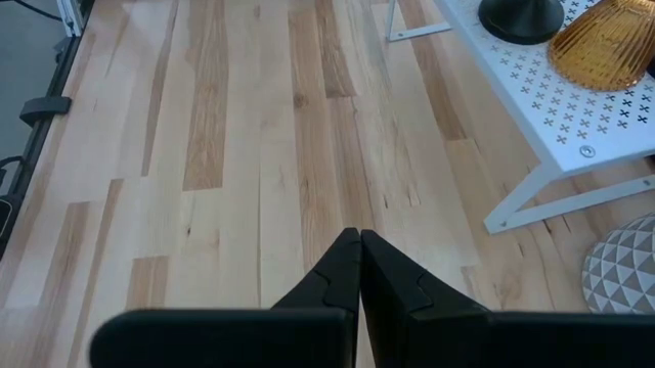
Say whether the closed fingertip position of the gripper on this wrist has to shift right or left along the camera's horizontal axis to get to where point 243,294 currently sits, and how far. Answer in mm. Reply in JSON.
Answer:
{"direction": "left", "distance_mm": 94}

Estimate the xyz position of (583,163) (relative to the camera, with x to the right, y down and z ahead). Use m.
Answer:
(0.172, -0.016, 0.222)

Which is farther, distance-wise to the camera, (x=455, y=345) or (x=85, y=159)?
(x=85, y=159)

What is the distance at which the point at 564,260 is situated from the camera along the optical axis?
0.33 metres

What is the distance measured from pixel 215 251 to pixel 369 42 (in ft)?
1.18

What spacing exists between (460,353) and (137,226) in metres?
0.39

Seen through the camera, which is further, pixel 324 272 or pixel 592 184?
pixel 592 184

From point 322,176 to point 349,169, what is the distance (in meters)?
0.03

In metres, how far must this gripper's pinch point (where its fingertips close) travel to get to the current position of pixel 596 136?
0.22

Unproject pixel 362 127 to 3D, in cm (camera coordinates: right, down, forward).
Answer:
(4.3, -7.3, 41.2)

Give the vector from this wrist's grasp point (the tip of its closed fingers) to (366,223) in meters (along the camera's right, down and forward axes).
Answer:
(0.031, 0.021, 0.245)

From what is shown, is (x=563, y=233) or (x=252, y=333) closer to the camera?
(x=252, y=333)

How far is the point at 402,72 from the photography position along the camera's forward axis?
453 mm

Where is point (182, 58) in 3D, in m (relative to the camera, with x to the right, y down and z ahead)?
(-0.213, -0.186, 0.482)

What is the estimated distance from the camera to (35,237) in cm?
35.9

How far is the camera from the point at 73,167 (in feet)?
1.31

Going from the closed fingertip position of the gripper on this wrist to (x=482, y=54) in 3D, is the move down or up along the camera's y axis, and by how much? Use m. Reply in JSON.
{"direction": "up", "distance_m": 0.127}

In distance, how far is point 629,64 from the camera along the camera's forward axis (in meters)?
0.24

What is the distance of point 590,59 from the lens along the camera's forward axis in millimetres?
242

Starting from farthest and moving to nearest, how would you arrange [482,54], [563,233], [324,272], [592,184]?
[592,184] > [563,233] > [482,54] > [324,272]

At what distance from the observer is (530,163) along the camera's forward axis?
38.0cm

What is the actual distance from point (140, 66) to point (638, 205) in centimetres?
64.5

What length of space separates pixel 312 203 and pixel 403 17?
33.7cm

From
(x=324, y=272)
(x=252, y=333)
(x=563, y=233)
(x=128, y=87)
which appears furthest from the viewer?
(x=128, y=87)

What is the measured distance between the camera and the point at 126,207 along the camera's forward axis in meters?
0.37

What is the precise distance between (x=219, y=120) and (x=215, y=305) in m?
0.23

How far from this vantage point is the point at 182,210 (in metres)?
0.37
